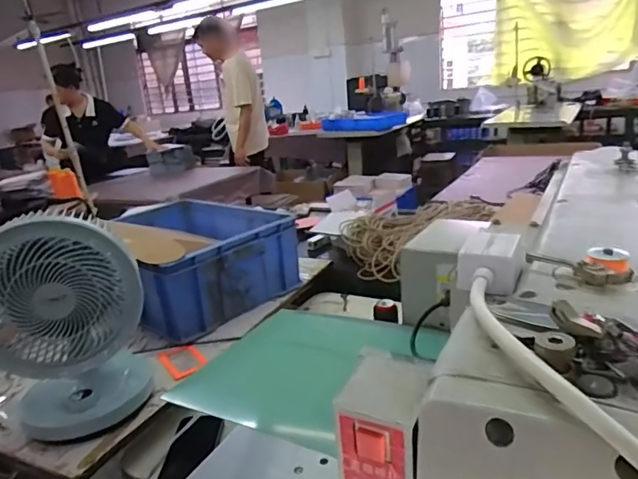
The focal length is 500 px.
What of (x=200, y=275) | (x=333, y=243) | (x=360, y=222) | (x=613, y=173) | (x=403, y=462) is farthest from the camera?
(x=333, y=243)

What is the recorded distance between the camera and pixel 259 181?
105.55 inches

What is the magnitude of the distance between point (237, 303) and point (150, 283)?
0.607 feet

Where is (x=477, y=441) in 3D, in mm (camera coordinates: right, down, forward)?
(70, 89, 225)

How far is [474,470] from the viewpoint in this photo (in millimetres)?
229

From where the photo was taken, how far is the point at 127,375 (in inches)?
29.78

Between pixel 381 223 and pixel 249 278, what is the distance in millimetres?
414

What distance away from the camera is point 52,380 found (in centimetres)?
70.0

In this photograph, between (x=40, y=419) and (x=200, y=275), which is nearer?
(x=40, y=419)

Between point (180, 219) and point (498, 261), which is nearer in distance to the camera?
point (498, 261)

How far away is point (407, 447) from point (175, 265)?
2.308ft

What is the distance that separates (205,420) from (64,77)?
236.9 centimetres

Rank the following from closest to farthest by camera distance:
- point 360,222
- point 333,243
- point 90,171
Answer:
1. point 360,222
2. point 333,243
3. point 90,171

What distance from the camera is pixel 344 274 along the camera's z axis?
1.20 meters

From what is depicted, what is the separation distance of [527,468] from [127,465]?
0.69m

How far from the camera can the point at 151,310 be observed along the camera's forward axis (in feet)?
3.04

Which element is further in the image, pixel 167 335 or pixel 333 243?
pixel 333 243

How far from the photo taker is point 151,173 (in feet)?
9.07

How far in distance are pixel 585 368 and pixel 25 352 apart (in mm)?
706

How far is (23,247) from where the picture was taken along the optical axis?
2.057 feet

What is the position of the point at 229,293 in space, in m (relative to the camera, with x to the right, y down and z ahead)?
(-0.177, 0.106, 0.975)

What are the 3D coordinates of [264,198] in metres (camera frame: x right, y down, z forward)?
(-0.311, -0.234, 2.818)

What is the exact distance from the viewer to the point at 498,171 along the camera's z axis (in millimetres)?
1938
